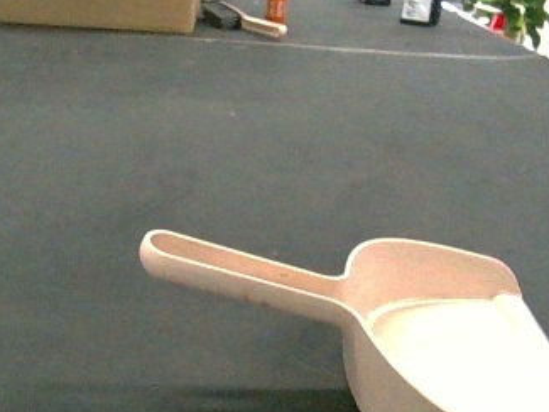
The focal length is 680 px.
Question: What's the span of the handle near (178, 259) along its longest direction? Tell me briefly.
Answer: Around 12.0 centimetres, longest side.

Question: Tell me the distance between the camera and the handle near (178, 259). Tell me briefly.
Answer: About 37.4 centimetres from the camera.

